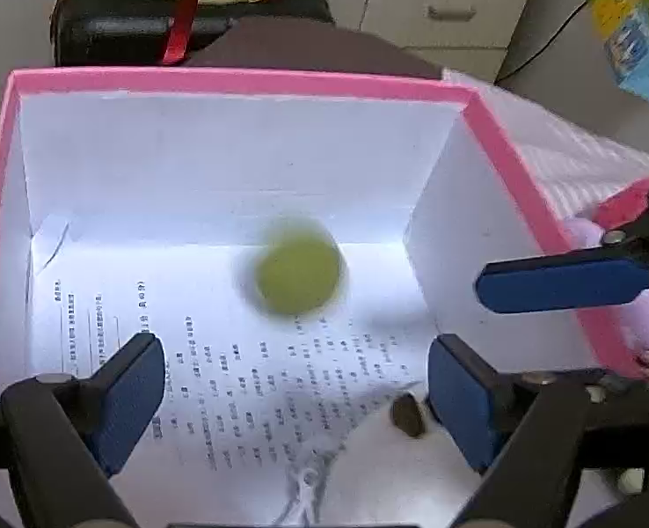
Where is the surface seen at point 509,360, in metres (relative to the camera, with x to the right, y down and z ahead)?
(0.080, 0.043, 0.276)

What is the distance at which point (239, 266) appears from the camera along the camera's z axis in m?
0.331

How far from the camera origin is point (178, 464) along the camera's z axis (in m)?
0.261

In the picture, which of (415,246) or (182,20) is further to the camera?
(182,20)

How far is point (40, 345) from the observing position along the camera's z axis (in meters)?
0.275

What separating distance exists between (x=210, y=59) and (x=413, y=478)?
33.7 centimetres

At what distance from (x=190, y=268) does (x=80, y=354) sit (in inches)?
2.83

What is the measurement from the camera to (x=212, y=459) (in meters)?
0.266

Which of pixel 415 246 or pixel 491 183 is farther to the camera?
pixel 415 246

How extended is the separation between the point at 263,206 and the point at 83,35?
1.684ft

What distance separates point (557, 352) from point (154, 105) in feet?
0.622

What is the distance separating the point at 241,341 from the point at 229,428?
0.149 feet

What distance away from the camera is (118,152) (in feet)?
0.892

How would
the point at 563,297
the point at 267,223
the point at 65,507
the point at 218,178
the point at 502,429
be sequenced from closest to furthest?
the point at 65,507
the point at 502,429
the point at 563,297
the point at 218,178
the point at 267,223

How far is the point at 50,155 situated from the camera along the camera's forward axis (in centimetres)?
26.2

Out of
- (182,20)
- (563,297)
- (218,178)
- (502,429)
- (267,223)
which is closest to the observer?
(502,429)

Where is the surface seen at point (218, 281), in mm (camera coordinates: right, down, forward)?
(-52, 9, 323)

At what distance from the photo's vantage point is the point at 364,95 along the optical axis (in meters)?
0.279

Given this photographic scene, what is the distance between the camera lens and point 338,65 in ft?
1.594

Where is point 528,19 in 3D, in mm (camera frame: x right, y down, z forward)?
(420, -483, 1219)

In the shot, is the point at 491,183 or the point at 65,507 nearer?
the point at 65,507

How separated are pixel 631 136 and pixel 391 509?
0.938 meters

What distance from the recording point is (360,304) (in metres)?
0.336
